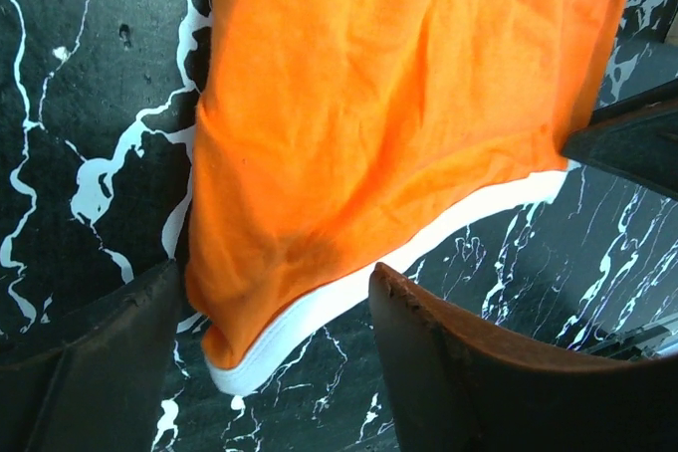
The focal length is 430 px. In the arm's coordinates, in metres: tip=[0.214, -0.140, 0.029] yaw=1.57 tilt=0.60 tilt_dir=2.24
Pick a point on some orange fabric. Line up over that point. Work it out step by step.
Orange fabric: pixel (400, 93)
Going straight down, the gripper lands at: (273, 268)
Error right in the image: about 0.053 m
Error up in the image: about 0.053 m
Image right, in the arm's axes = (cos(yaw), sin(yaw)) = (cos(1.57), sin(1.57)) = (0.001, 1.000)
Image up, in the arm's axes = (-sin(yaw), cos(yaw)) = (-1.000, 0.001)
Move = error right * image right + error up * image up = 0.053 * (0.001, 1.000) + 0.053 * (-1.000, 0.001) = (-0.053, 0.053) m
New position = tip + move = (0.214, -0.140) + (-0.053, 0.053) = (0.161, -0.087) m
Distance to move = sqrt((-0.053)^2 + 0.053^2) = 0.075 m
Already lined up (within 0.02 m)? 0.075 >= 0.02, so no
